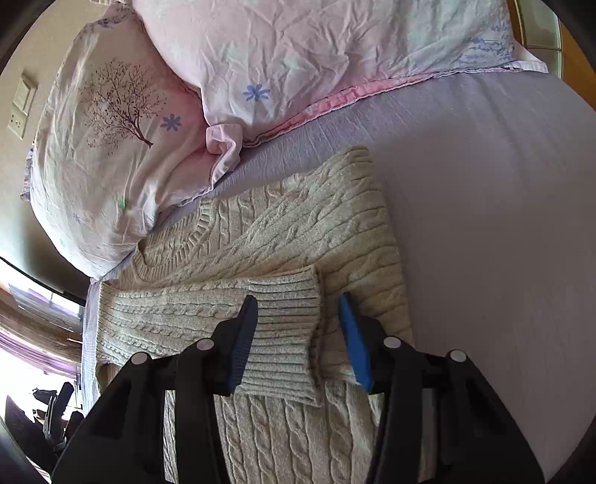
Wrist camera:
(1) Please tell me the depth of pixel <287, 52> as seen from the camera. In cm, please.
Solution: 14.8 cm.
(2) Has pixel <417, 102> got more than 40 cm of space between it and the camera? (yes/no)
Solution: No.
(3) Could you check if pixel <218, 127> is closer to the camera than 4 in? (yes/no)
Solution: No.
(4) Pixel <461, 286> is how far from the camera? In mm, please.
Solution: 99 mm.
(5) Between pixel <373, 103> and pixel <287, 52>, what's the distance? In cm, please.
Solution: 10.3 cm.
